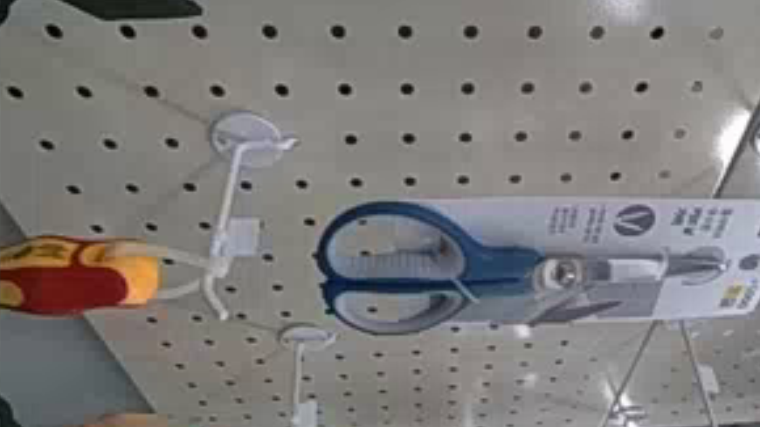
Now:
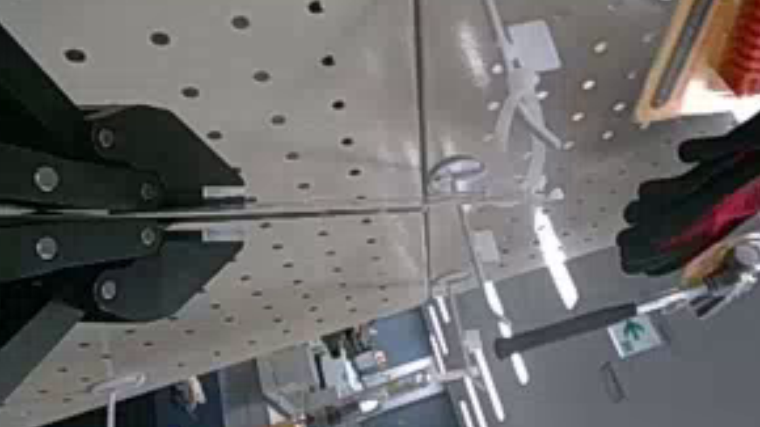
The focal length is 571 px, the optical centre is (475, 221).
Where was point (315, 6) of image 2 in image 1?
[664, 173]
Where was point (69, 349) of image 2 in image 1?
[336, 394]
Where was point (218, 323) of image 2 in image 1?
[442, 403]
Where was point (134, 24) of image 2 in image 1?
[559, 166]
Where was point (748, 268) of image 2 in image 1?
out of view
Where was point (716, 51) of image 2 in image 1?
out of view
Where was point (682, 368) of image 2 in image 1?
out of view
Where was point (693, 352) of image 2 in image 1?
out of view
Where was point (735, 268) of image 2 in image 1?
out of view
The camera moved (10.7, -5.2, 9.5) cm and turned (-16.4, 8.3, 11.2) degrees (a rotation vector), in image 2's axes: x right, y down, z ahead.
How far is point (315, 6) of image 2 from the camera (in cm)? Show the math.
Match in image 1: (664, 173)
Lens distortion: small
Corrected for the turn = (664, 173) rotated by (16.4, -8.3, -11.2) degrees = (557, -25)
Parallax in x = 557 - 315 = 242 px
Pixels from centre = 557 - 475 = 82 px
Depth = (focal length * move right - pixels from centre * move ahead) / parallax = (571 * 10.7 - 82 * 9.5) / 242 = (6109.7 - 779) / 242 = 5330.7 / 242 = 22.0 cm
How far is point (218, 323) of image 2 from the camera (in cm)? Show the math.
Match in image 1: (442, 403)
Lens distortion: small
Corrected for the turn = (442, 403) rotated by (16.4, -8.3, -11.2) degrees = (381, 247)
Parallax in x = 381 - 218 = 163 px
Pixels from centre = 381 - 475 = -94 px
Depth = (focal length * move right - pixels from centre * move ahead) / parallax = (571 * 10.7 - (-94) * 9.5) / 163 = (6109.7 - (-893)) / 163 = 7002.7 / 163 = 43.0 cm
